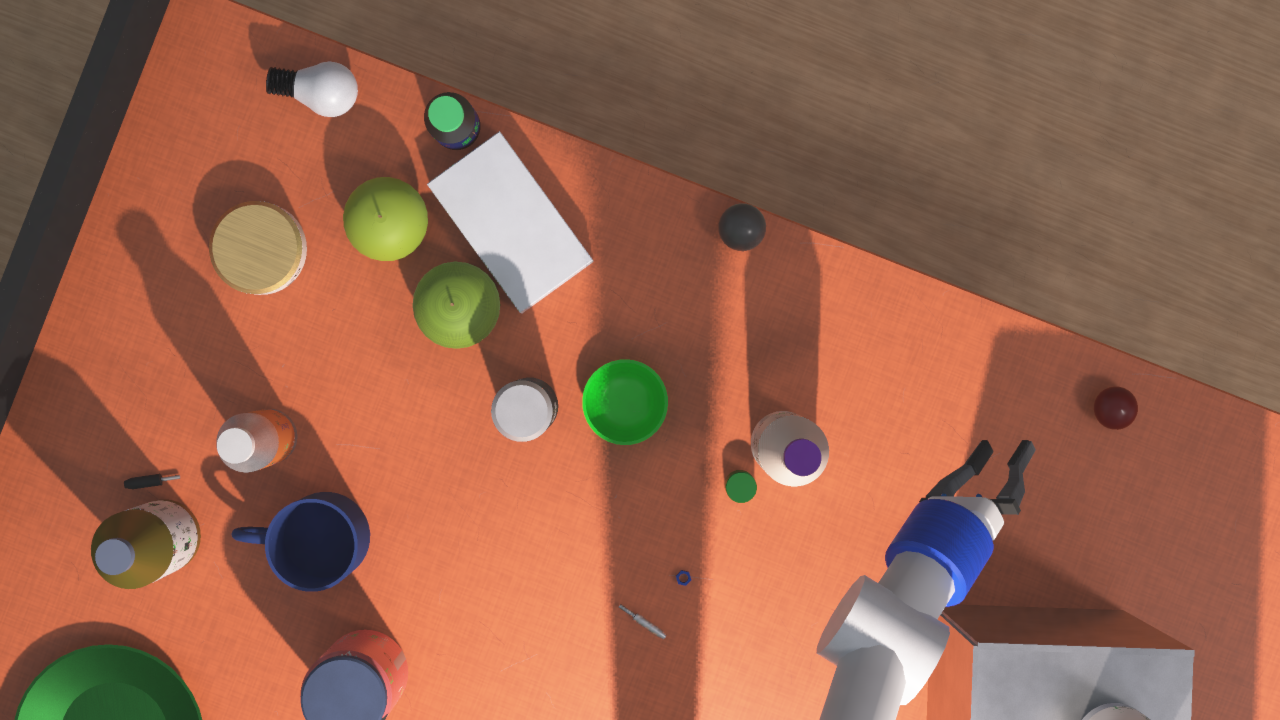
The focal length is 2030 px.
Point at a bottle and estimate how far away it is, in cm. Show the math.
Pixel: (790, 448)
Endpoints: (774, 479), (804, 418)
Apparent size = sqrt((804 - 774)**2 + (479 - 418)**2) = 68 px
Actual size ~ 5.8 cm
Depth = focal length * actual size / apparent size = 2030 * 5.8 / 68 = 173.1 cm
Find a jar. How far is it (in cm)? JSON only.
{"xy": [355, 679], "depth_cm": 173.6}
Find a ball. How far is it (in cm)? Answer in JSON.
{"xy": [742, 227], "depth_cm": 183.8}
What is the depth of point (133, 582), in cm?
174.6
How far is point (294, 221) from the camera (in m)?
1.853
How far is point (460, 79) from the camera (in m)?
2.758
